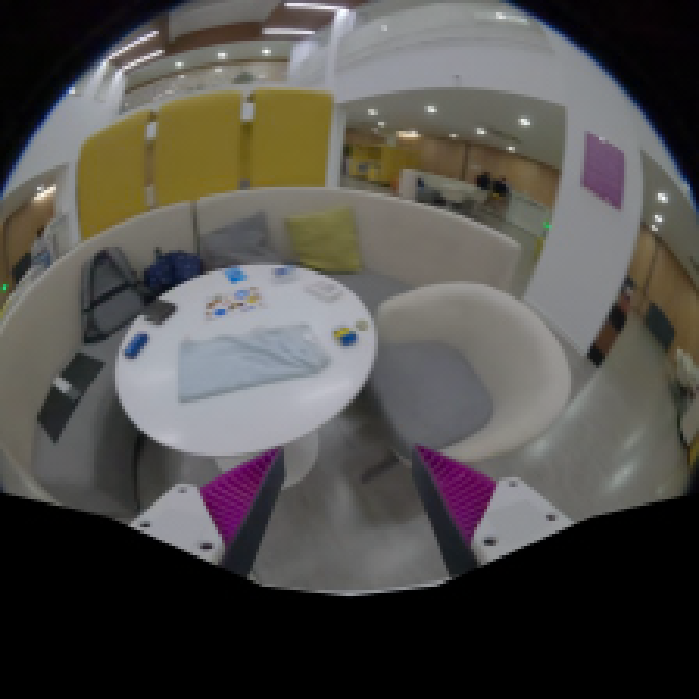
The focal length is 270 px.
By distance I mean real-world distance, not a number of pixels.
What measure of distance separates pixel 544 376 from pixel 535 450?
0.975 meters

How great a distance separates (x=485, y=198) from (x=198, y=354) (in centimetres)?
825.6

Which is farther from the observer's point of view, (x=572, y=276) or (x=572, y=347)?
(x=572, y=347)

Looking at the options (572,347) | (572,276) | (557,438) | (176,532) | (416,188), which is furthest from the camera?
(416,188)

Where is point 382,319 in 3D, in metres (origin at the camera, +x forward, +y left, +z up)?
(1.038, -0.124, 0.110)

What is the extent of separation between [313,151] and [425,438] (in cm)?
184.0

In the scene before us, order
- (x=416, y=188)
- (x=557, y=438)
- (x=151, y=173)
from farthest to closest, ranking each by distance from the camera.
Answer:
(x=416, y=188) > (x=557, y=438) > (x=151, y=173)

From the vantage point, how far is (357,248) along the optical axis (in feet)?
5.362

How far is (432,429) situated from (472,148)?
33.318 feet

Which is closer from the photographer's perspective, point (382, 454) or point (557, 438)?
point (382, 454)

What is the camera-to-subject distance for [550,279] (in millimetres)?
2317

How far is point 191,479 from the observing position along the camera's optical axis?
98.7 centimetres

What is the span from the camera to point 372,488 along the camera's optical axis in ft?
3.679

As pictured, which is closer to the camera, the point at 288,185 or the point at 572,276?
the point at 288,185

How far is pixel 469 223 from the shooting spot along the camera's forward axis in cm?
124.6

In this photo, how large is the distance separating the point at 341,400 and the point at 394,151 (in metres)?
9.096

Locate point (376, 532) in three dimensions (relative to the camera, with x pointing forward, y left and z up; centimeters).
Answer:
(96.4, -11.1, -77.9)

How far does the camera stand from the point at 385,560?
0.865m

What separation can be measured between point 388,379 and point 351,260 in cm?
92.1

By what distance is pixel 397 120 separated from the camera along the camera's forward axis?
5.724 metres

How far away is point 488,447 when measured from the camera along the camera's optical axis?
687mm

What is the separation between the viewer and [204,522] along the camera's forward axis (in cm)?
7.1

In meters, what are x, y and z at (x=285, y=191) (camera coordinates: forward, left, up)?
(1.434, 0.391, 0.952)
